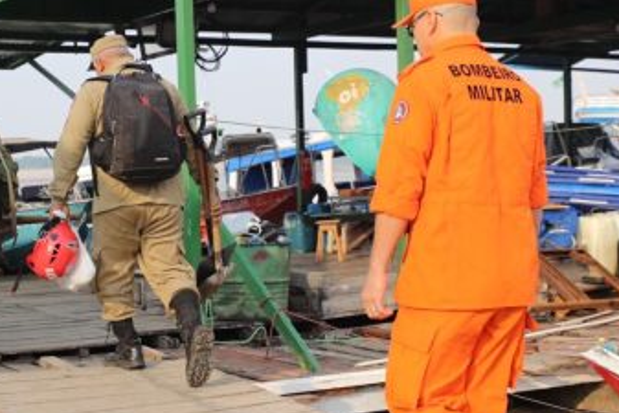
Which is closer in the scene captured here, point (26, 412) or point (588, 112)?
point (26, 412)

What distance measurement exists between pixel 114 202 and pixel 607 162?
43.2ft

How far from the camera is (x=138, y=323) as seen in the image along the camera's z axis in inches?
294

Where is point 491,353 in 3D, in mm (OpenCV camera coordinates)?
(529, 430, 2990)

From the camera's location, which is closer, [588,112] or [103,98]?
[103,98]

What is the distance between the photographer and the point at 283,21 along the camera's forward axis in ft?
47.6

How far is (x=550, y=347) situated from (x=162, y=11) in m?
6.89

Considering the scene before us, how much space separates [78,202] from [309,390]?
27.5 ft

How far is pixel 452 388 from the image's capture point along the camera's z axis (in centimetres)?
295

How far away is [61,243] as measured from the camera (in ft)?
17.5

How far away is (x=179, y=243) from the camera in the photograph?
544cm

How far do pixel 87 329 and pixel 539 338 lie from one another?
12.5 ft

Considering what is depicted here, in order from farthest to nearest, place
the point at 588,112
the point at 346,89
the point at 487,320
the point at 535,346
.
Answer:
the point at 588,112
the point at 346,89
the point at 535,346
the point at 487,320

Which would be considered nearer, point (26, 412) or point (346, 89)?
point (26, 412)

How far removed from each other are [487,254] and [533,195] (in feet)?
1.05

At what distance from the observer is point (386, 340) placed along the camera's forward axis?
8.34 metres

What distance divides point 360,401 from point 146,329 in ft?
5.66

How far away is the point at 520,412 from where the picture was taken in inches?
328

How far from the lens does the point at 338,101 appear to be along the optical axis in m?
10.8

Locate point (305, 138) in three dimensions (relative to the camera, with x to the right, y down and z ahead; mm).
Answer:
(-71, -1188, 17632)

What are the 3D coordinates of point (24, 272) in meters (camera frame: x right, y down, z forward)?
(-4.09, 0.95, 14.14)

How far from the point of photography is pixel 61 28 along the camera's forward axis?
1309cm

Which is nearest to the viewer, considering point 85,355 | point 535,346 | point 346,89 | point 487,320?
point 487,320
